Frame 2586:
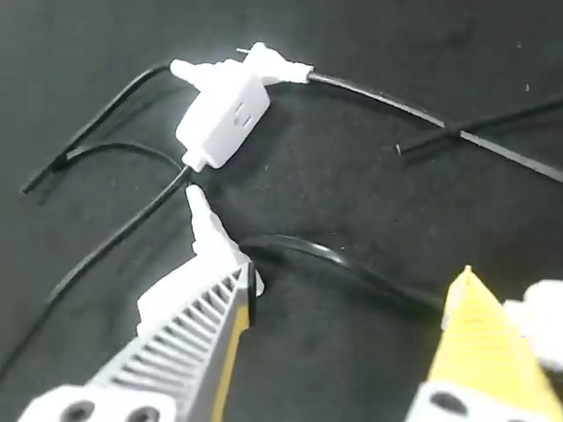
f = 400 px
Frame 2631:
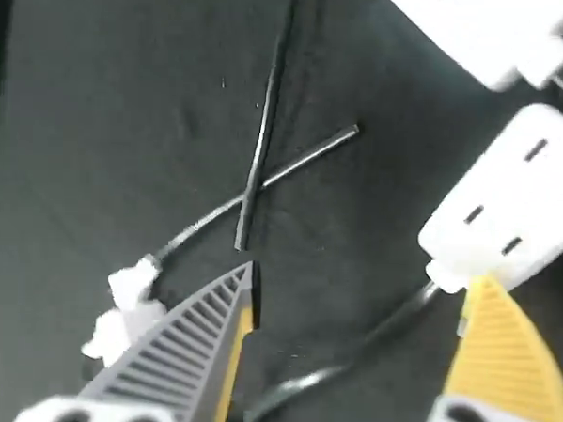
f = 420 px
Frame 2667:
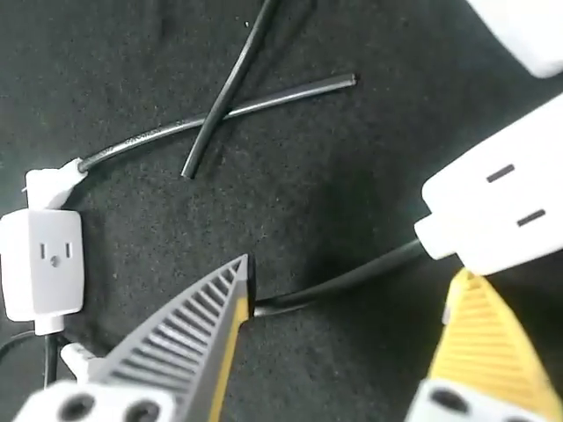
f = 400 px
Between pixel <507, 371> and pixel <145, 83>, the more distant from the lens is pixel <145, 83>.
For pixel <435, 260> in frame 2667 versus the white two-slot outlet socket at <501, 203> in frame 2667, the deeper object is pixel <435, 260> in frame 2667.
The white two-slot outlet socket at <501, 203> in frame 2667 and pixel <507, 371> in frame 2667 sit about 3.6 centimetres from each other.
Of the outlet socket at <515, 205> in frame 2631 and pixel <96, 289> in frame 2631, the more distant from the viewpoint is pixel <96, 289> in frame 2631.
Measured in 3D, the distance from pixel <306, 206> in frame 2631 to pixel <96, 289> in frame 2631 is 18.0 centimetres.
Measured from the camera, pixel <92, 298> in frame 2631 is 28.6 centimetres away.
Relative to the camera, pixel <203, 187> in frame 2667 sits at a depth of 16.0 centimetres.
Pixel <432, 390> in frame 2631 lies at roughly 14.5 centimetres from the camera.
